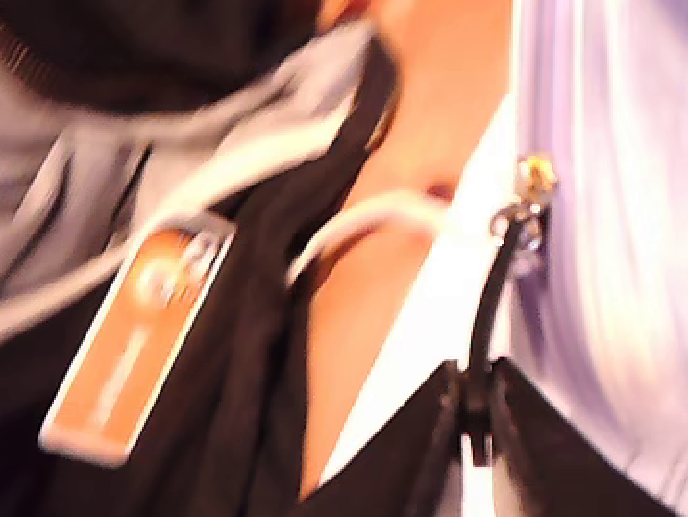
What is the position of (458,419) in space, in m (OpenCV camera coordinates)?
(0.015, 0.021, 0.114)

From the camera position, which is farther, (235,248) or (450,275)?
(235,248)

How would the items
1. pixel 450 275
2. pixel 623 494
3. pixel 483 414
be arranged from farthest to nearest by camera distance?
pixel 450 275 > pixel 483 414 > pixel 623 494

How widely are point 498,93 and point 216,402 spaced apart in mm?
160

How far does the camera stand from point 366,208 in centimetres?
33.4

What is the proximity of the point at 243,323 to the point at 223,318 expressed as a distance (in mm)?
19

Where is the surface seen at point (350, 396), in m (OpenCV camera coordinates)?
(0.003, 0.051, 0.326)

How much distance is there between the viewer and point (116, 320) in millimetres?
358

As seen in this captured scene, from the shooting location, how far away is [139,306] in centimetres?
36.0

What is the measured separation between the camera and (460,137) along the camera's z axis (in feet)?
1.101

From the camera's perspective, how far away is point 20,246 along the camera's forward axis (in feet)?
1.150

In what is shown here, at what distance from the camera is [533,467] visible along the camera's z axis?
96mm

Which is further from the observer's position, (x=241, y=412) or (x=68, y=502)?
(x=68, y=502)

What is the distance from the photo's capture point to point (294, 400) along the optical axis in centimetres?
33.2

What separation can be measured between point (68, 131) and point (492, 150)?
17.1cm

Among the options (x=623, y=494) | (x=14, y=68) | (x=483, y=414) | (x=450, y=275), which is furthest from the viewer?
(x=14, y=68)

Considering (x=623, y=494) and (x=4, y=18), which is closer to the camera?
(x=623, y=494)

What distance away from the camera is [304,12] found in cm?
39.5

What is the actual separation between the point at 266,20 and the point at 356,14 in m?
0.048

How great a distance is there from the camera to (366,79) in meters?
0.352

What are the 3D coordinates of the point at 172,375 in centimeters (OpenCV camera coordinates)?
(-6.8, 4.6, 36.4)

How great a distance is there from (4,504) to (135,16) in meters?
0.194

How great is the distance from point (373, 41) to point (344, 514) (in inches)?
11.32
